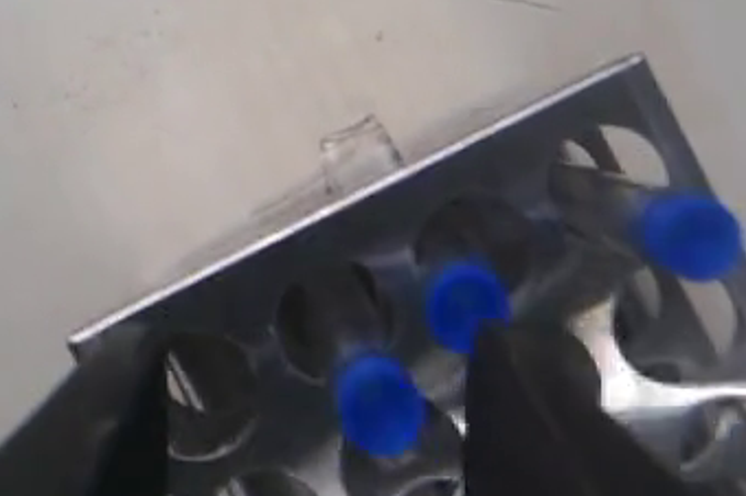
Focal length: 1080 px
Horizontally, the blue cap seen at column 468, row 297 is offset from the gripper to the right.
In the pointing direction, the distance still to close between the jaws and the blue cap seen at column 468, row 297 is 3.3 centimetres.
